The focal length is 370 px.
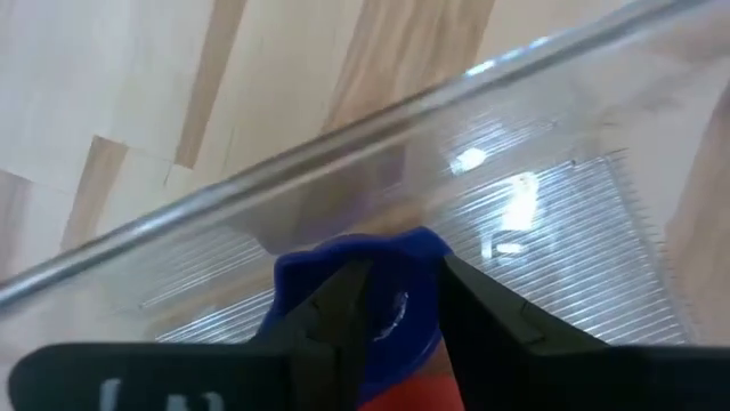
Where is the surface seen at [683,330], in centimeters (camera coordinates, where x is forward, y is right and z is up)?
(13.5, 11.5, -4.5)

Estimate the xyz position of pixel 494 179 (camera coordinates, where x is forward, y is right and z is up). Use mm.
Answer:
(137, 46, 10)

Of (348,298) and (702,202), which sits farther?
(702,202)

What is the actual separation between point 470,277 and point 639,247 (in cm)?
8.9

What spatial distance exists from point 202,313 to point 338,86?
4.04 inches

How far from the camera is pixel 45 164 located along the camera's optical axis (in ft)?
0.485

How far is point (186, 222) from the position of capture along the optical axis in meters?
0.145

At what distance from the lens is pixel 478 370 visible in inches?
2.95

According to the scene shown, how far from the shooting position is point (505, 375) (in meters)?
0.064

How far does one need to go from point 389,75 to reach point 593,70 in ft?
0.244

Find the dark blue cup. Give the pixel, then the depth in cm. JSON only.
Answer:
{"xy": [413, 299], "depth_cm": 11.2}

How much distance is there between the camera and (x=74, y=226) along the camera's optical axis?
148 millimetres

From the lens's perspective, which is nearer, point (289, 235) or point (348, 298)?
point (348, 298)

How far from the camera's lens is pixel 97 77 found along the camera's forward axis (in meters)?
0.145

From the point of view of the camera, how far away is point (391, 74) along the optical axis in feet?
0.454

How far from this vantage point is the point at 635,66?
13.3 centimetres

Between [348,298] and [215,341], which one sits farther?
[215,341]

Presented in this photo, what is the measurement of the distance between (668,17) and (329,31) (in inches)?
4.83
